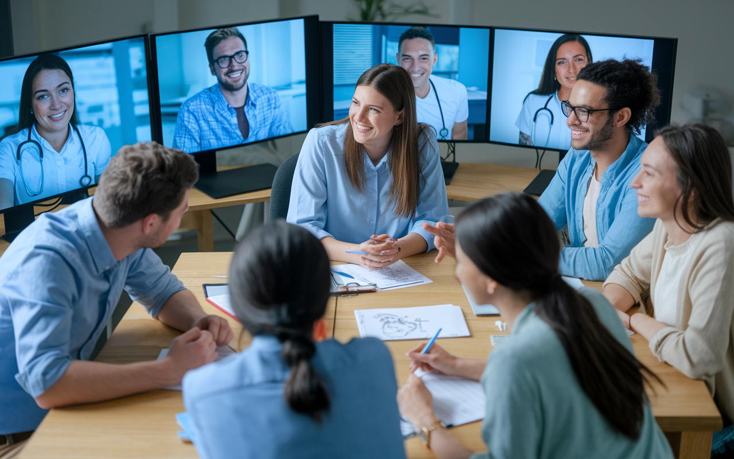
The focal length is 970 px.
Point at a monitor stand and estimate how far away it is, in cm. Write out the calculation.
Location: (231, 177)
Edge pixels: (199, 175), (272, 180)
Size in pixels = √((272 - 199)² + (180 - 175)²) = 73 px
Actual size ≈ 26.8 cm
Depth = focal length · actual size / size in pixels = 970 · 26.8 / 73 = 356.1 cm
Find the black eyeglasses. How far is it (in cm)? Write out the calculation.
Location: (579, 111)
Edge pixels: (561, 109), (618, 109)
Size in pixels = 618 - 561 = 57 px
Actual size ≈ 16.7 cm
Depth = focal length · actual size / size in pixels = 970 · 16.7 / 57 = 284.2 cm
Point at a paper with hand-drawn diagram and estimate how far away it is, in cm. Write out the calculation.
Location: (412, 322)
Edge pixels: (358, 322), (464, 322)
Size in pixels = 464 - 358 = 106 px
Actual size ≈ 26.0 cm
Depth = focal length · actual size / size in pixels = 970 · 26.0 / 106 = 237.9 cm
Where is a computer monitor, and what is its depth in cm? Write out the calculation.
Location: (543, 87)
Edge pixels: (490, 97), (674, 55)
Size in pixels = √((674 - 490)² + (97 - 55)²) = 189 px
Actual size ≈ 65.8 cm
Depth = focal length · actual size / size in pixels = 970 · 65.8 / 189 = 337.7 cm
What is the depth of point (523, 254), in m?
1.89
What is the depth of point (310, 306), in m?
1.82
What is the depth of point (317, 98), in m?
3.61
